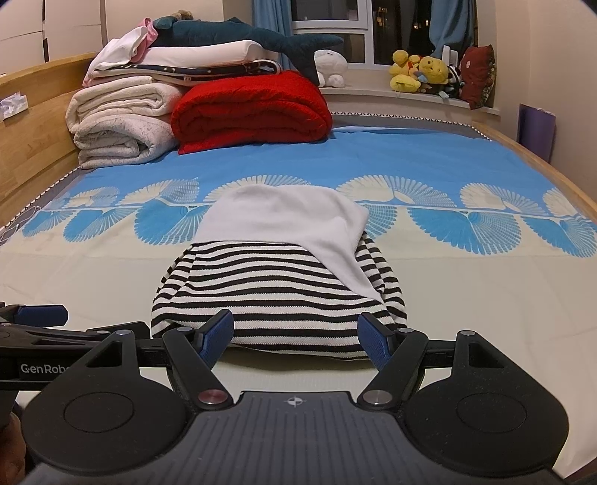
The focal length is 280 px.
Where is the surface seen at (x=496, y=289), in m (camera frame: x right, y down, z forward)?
(0.296, 0.056, 0.338)

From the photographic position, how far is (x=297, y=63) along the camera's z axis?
2.997ft

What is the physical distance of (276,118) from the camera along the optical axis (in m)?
0.854

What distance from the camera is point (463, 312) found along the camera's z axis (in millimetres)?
316

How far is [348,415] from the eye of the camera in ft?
0.169

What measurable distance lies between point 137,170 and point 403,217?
90.2cm

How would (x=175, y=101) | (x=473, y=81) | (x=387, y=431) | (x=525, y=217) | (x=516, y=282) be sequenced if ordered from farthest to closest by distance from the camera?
1. (x=473, y=81)
2. (x=175, y=101)
3. (x=525, y=217)
4. (x=516, y=282)
5. (x=387, y=431)

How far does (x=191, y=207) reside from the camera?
0.591 m

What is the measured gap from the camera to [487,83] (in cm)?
97.9

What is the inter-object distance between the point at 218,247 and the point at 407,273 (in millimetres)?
268

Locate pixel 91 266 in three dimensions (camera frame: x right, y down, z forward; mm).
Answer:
(-412, 28, 439)

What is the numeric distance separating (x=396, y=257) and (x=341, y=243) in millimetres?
124

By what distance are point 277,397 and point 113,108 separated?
1257mm

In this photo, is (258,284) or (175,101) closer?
(258,284)

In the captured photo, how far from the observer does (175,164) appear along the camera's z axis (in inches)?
33.63

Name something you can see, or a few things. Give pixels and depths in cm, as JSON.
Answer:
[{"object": "bed", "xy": [466, 298], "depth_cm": 33.5}]

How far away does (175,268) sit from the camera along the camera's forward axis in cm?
33.2

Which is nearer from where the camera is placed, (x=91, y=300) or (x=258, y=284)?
(x=258, y=284)
